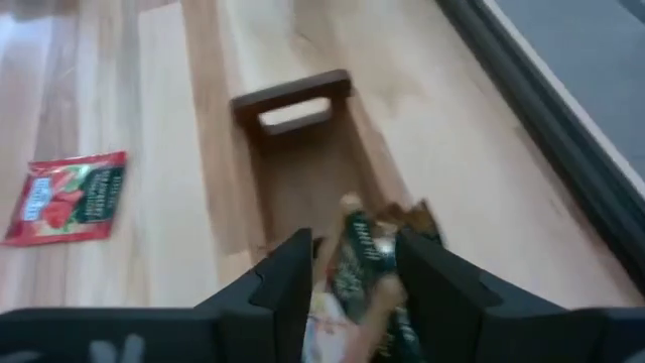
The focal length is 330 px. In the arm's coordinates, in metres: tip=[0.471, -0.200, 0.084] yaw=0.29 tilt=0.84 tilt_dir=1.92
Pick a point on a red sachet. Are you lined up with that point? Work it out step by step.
Red sachet: at (66, 207)
Where the gripper would land if lowered straight down: (355, 240)
Offset right in the picture ≈ -0.200 m
Offset up in the picture ≈ 0.056 m
Picture right, in the arm's axes = (cos(yaw), sin(yaw)) = (cos(0.29), sin(0.29)) = (0.958, 0.286)
Picture up, in the arm's axes = (-sin(yaw), cos(yaw)) = (-0.286, 0.958)
Move = offset right * picture right + offset up * picture up = -0.200 * (0.958, 0.286) + 0.056 * (-0.286, 0.958) = (-0.208, -0.004) m
Target = tip + move = (0.471, -0.200) + (-0.208, -0.004) = (0.263, -0.204) m
Distance to move = sqrt((-0.208)^2 + (-0.004)^2) = 0.208 m
Lined up (within 0.02 m)? 0.208 >= 0.02, so no
